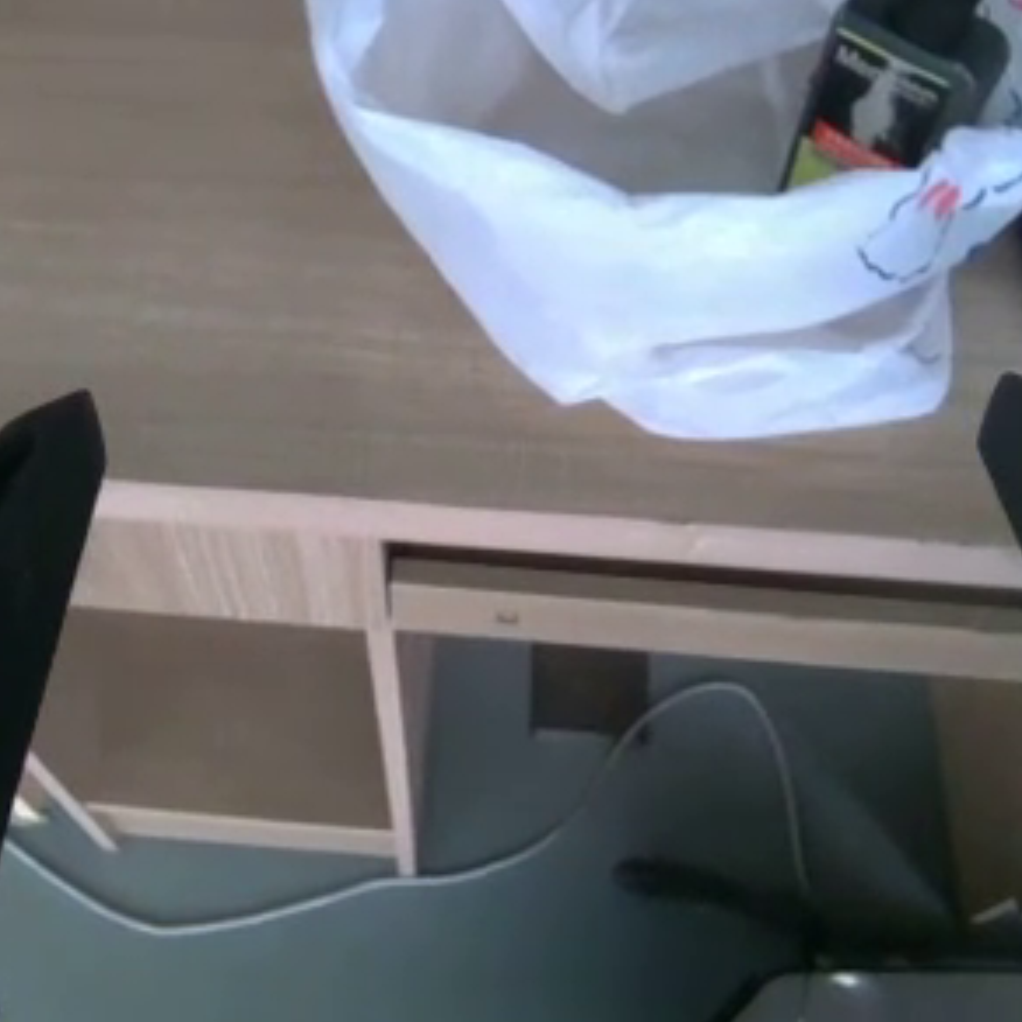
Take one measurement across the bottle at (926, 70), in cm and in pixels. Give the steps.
Physical size ≈ 6.2 cm
Edge pixels: (831, 39), (991, 92)
Apparent size = √((991 − 831)² + (92 − 39)²) = 169 px
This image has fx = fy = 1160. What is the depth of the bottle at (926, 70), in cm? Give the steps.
Depth = focal length × physical size / apparent size = 1160 × 6.2 / 169 = 42.6 cm
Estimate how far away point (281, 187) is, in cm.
52.1
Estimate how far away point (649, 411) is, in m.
0.426
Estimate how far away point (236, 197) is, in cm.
51.8
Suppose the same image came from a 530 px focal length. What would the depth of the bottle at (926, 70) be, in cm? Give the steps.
Depth = focal length × physical size / apparent size = 530 × 6.2 / 169 = 19.4 cm
